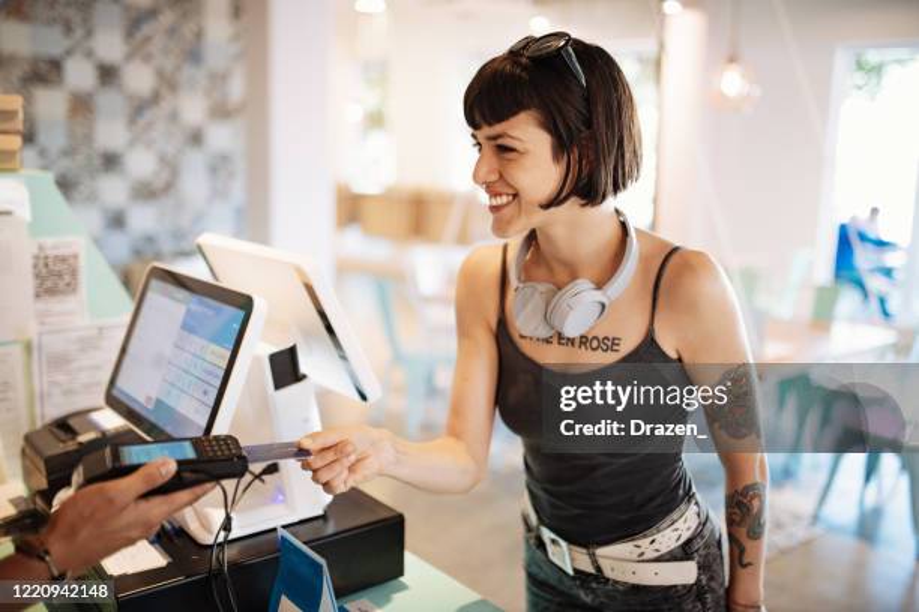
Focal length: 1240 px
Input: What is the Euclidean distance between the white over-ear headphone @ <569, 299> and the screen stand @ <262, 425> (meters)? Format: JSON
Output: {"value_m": 0.41}
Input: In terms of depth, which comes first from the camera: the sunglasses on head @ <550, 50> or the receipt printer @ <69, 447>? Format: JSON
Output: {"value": "sunglasses on head"}
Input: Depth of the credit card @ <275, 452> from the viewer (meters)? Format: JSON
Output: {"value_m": 1.29}
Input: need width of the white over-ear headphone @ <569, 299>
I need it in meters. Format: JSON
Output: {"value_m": 0.16}
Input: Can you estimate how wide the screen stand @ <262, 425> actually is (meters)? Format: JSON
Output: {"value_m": 0.17}
